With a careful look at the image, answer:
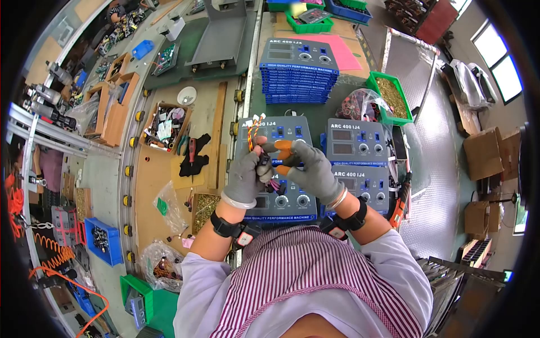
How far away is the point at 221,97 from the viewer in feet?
2.328

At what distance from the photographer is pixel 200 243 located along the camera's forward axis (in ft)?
1.052

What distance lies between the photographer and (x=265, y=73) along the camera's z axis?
0.457 m

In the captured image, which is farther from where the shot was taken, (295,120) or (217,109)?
(217,109)

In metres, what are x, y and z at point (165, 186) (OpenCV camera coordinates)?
(-0.449, 0.084, 0.655)

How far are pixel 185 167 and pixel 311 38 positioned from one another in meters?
0.899

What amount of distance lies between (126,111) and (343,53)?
1.171 meters

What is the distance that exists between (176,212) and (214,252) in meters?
0.390

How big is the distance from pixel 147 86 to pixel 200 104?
361 millimetres

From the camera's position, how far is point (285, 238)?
412mm

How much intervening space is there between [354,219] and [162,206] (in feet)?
2.329

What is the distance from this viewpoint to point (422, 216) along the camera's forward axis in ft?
4.115

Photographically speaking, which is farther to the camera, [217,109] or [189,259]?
[217,109]

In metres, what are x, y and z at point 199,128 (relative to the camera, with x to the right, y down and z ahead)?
(-0.303, -0.167, 0.704)

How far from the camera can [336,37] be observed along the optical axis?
2.383 feet

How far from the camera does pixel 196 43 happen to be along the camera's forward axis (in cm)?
69.6

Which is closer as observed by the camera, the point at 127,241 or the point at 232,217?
the point at 232,217

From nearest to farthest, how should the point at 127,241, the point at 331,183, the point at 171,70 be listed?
the point at 331,183, the point at 127,241, the point at 171,70

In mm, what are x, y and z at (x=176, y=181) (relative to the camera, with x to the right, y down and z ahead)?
(-389, 61, 653)

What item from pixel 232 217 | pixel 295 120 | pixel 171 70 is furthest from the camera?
pixel 171 70

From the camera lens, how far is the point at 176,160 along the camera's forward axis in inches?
26.55

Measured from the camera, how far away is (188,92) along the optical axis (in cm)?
73.2

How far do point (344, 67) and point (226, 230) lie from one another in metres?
0.836
